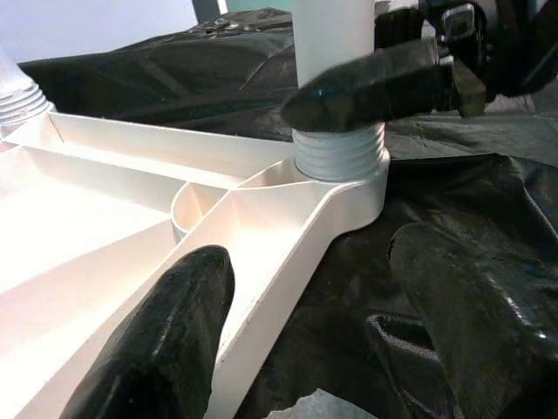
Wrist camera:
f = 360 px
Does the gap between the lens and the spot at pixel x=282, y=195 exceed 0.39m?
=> No.
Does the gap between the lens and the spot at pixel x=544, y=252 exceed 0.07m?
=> Yes.
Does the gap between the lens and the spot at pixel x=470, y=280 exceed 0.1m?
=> No.
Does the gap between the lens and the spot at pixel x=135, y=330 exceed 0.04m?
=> Yes.
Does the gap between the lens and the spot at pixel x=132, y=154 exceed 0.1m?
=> Yes.
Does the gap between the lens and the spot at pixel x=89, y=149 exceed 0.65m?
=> No.
